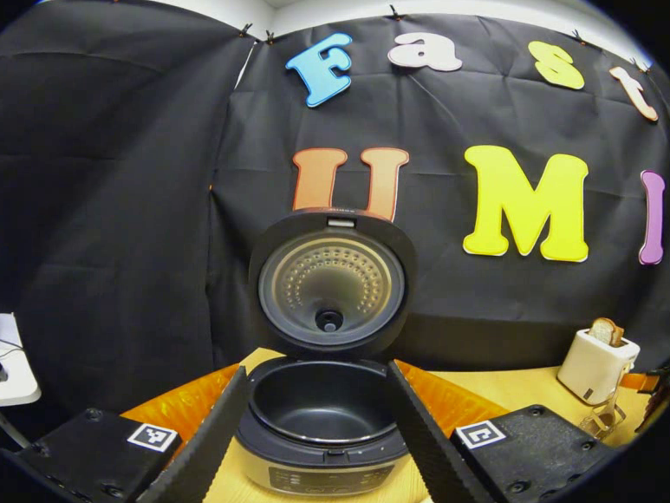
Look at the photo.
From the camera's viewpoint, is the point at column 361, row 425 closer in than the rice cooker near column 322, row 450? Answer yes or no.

no

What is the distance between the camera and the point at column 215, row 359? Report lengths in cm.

77.3

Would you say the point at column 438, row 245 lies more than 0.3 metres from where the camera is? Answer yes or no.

yes

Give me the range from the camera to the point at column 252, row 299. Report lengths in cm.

34.8

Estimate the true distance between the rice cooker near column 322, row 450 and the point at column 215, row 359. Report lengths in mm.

716

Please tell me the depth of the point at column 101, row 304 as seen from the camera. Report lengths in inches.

21.6

